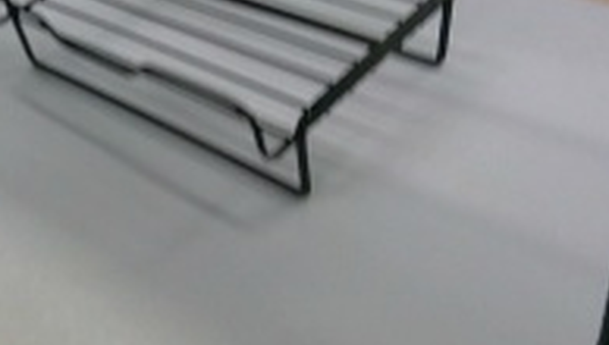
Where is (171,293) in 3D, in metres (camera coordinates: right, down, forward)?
(-0.051, 0.046, 0.255)

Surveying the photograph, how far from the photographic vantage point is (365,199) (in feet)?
0.939

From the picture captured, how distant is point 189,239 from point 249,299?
0.132 ft

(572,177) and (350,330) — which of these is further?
(572,177)

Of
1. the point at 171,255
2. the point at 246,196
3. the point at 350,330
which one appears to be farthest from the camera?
the point at 246,196

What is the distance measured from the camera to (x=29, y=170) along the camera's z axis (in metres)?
0.313

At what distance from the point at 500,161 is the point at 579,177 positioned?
29 millimetres

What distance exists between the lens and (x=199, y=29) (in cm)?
39.2

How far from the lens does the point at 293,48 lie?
37.0 cm

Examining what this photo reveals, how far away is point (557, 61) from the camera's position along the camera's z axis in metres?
0.345

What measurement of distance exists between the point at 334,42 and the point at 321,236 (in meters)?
0.136

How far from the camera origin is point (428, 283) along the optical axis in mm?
253

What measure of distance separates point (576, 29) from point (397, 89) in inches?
3.76

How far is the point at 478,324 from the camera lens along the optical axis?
240mm

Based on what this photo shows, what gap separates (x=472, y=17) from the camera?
0.376 meters

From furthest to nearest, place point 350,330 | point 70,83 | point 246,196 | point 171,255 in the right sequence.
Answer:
point 70,83 > point 246,196 > point 171,255 > point 350,330

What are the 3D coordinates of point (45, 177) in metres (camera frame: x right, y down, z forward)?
(-0.122, 0.002, 0.309)

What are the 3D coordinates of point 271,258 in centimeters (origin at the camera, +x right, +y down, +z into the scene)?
(-1.3, 3.4, 26.5)

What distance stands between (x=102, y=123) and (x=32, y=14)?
0.126m

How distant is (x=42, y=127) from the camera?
1.106 feet

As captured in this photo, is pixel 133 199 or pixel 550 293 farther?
pixel 133 199

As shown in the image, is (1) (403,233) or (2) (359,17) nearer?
(1) (403,233)

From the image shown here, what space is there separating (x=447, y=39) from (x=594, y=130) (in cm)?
7.7
